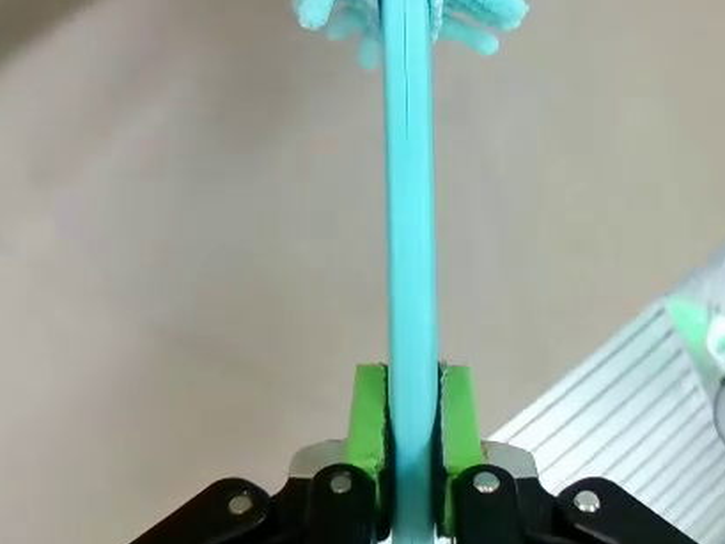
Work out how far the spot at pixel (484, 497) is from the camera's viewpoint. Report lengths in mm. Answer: Looks like 104 mm.
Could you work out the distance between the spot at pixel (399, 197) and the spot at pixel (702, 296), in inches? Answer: Somewhere around 26.7 in.
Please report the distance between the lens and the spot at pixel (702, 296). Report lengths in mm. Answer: It's about 678 mm away.
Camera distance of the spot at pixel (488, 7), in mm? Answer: The spot at pixel (488, 7) sits about 137 mm away.
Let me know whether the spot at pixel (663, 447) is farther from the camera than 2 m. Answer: no
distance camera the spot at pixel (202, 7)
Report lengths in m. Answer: Looks like 0.385 m.
